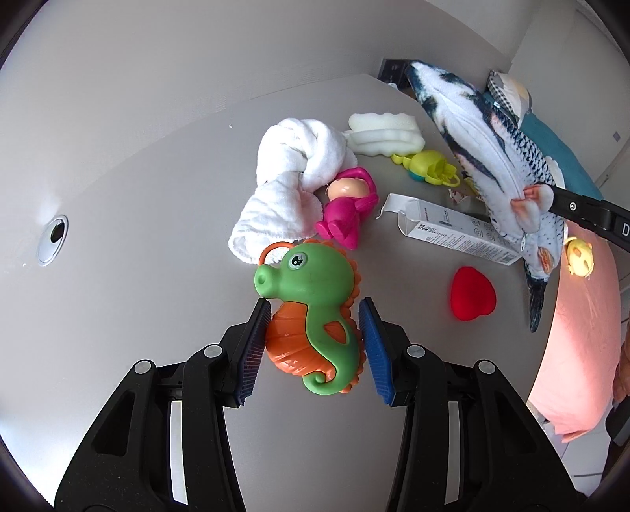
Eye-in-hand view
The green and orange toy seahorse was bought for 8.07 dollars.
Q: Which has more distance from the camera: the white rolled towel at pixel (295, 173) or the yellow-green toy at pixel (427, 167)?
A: yellow-green toy
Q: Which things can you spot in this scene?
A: A toy seahorse, a pink doll-like toy, white cloth, a yellow-green toy, a white box, a red heart-shaped object, a patterned cloth, a small yellow toy and black grippers on or around a grey table.
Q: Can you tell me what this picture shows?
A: A black two-fingered gripper holds a green and orange toy seahorse above a grey table scattered with toys, white cloth and a small box, while another gripper at the right holds a patterned cloth.
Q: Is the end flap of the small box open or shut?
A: Open
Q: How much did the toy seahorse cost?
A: 8.07 dollars
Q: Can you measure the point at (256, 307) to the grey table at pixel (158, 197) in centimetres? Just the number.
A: 17.0
